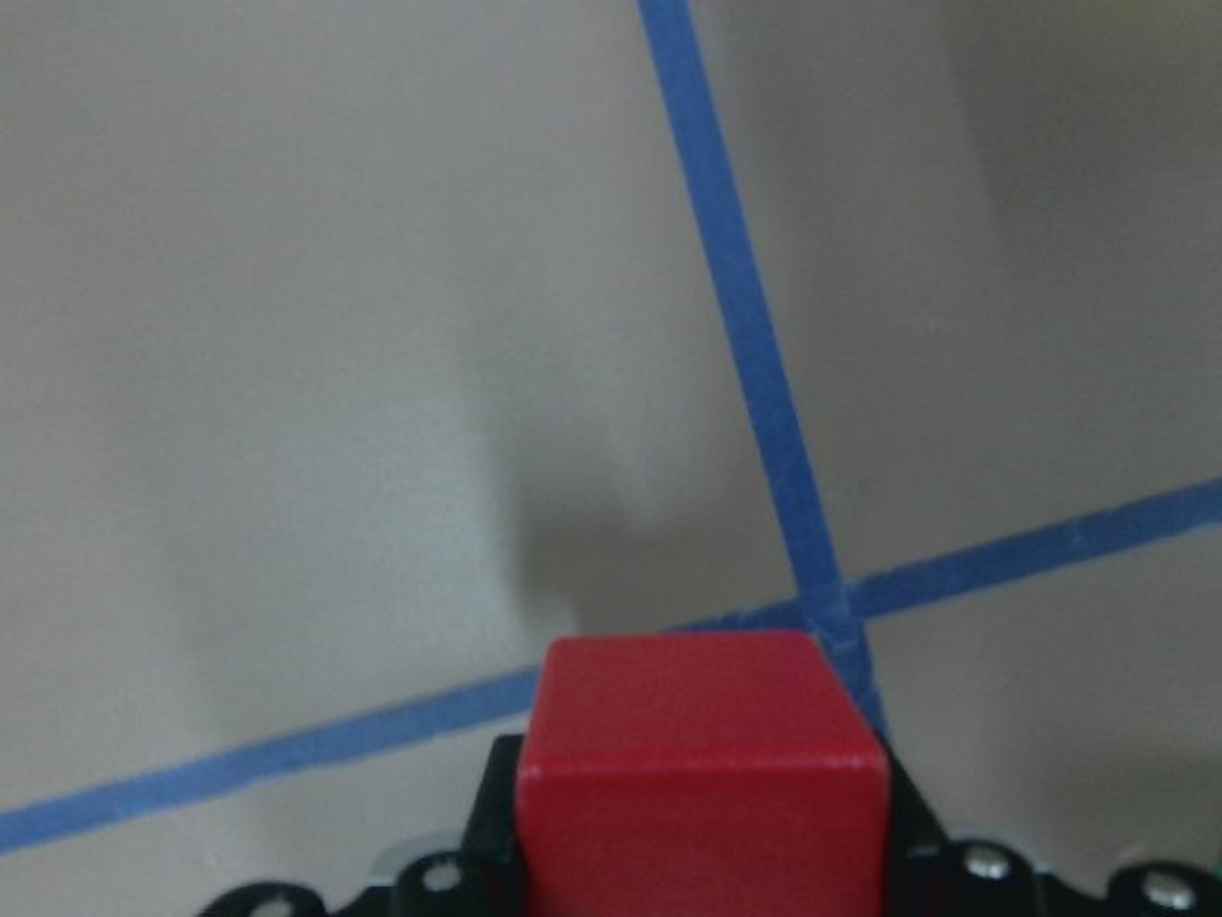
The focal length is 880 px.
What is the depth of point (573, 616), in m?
0.216
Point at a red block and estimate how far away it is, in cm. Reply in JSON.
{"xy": [701, 772], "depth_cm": 12.9}
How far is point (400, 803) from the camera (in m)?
0.223
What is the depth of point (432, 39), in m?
0.202
